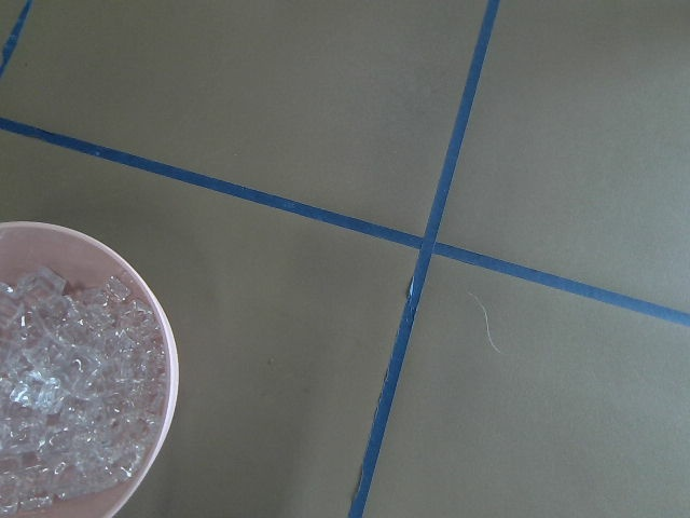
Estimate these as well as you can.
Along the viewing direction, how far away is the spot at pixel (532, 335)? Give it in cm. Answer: The depth of the spot at pixel (532, 335) is 39.8 cm.
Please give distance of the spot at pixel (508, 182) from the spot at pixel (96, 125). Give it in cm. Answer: The distance separating the spot at pixel (508, 182) and the spot at pixel (96, 125) is roughly 35.4 cm.
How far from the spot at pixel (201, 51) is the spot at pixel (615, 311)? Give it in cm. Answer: The estimated distance from the spot at pixel (201, 51) to the spot at pixel (615, 311) is 41.4 cm.
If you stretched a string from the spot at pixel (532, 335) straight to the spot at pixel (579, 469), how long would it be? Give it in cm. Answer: Straight-line distance, the spot at pixel (532, 335) to the spot at pixel (579, 469): 10.6 cm.
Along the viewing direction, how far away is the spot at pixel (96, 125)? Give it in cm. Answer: Relative to the camera, the spot at pixel (96, 125) sits at a depth of 42.5 cm.
